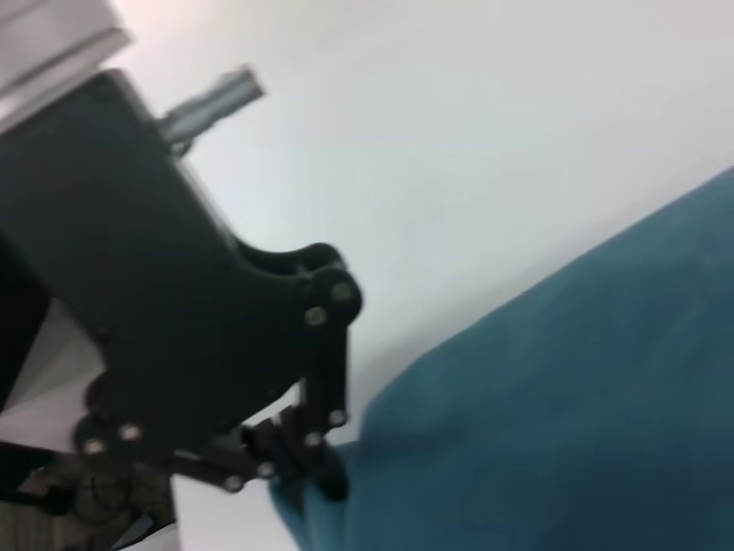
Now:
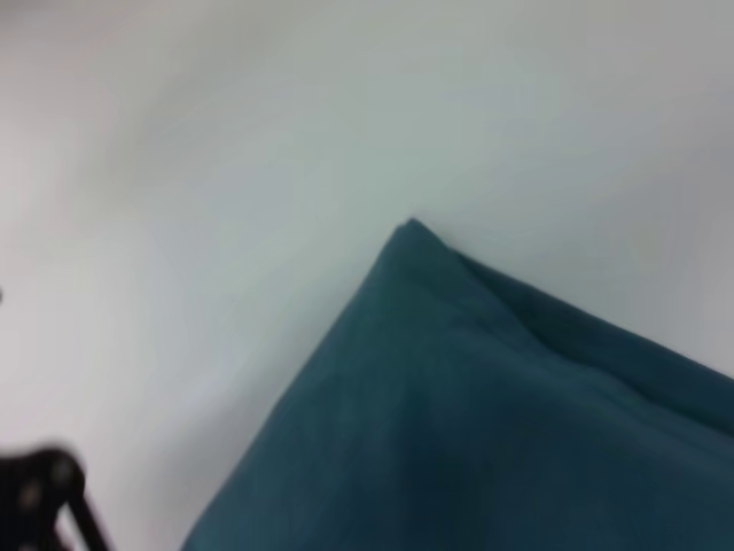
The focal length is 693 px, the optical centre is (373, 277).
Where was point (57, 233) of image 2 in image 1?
[189, 45]
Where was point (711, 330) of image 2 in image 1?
out of view
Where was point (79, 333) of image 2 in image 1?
[201, 171]
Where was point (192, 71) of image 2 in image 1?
out of view
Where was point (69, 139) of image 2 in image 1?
out of view
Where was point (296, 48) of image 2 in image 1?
out of view
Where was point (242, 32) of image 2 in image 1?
out of view
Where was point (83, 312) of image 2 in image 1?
[207, 147]
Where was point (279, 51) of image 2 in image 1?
out of view
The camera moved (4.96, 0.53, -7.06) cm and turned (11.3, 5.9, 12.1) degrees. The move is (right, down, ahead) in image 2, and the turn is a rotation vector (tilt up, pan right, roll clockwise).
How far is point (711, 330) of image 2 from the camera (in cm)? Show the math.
Same point in image 1: out of view, so can't triangulate
Estimated depth ≈ 29.9 cm
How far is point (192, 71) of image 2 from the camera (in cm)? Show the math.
Same point in image 1: out of view, so can't triangulate
Estimated depth ≈ 49.7 cm
